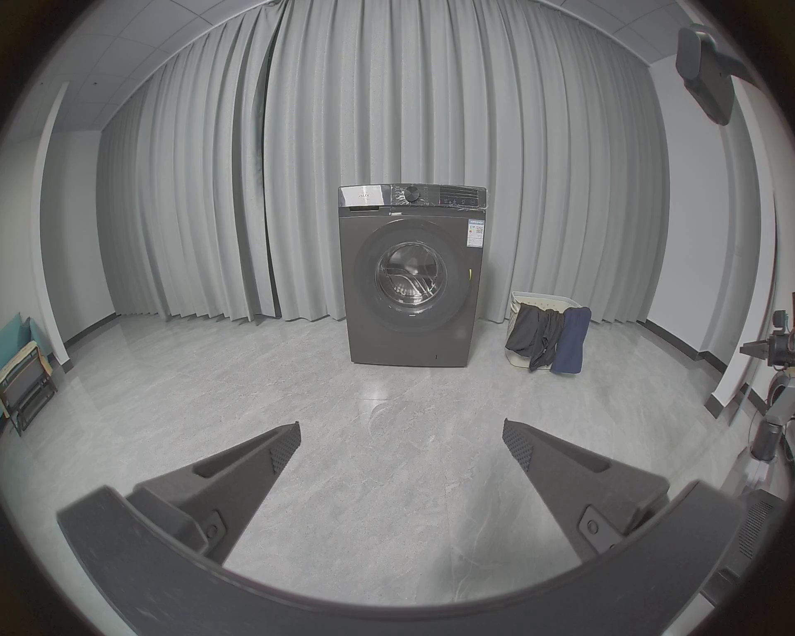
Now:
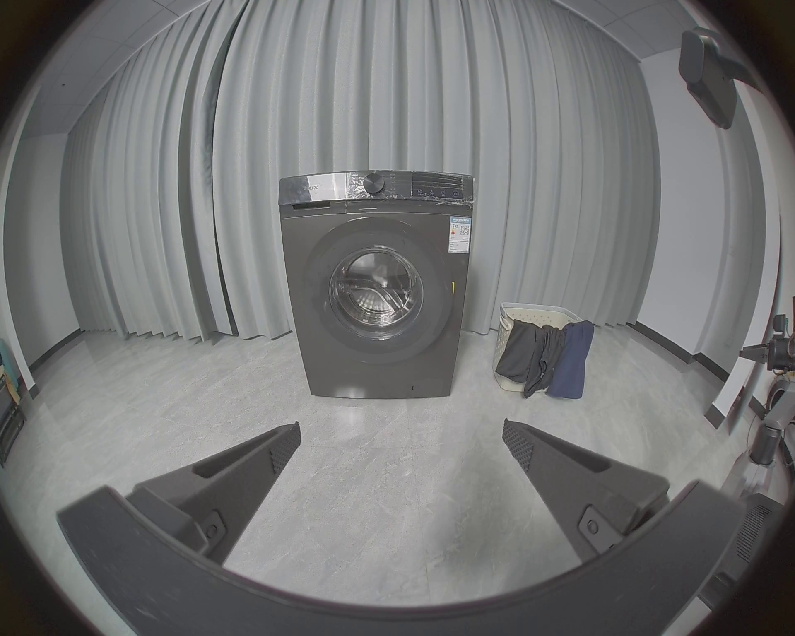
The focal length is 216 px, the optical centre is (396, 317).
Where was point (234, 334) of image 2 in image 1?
[277, 317]
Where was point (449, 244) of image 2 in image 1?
[467, 240]
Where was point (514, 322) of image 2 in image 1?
[521, 305]
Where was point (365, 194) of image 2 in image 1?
[405, 201]
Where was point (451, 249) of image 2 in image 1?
[469, 243]
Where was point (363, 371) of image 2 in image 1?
[397, 340]
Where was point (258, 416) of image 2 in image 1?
[306, 378]
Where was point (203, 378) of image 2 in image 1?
[252, 350]
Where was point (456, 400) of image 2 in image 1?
[471, 370]
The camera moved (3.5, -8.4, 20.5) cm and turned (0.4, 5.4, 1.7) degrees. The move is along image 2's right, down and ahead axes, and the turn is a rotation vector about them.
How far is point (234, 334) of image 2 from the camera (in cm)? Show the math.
Match in image 1: (277, 317)
Lens distortion: too large to triangulate
Estimated depth ≈ 133.1 cm
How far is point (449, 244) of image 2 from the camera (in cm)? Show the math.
Match in image 1: (467, 240)
Lens distortion: small
Without the rotation = (467, 240) rotated by (-0.4, -5.4, -1.7) degrees = (443, 242)
Shift in x = 443 − 449 = -6 px, too small to triangulate
Estimated depth ≈ 62.2 cm
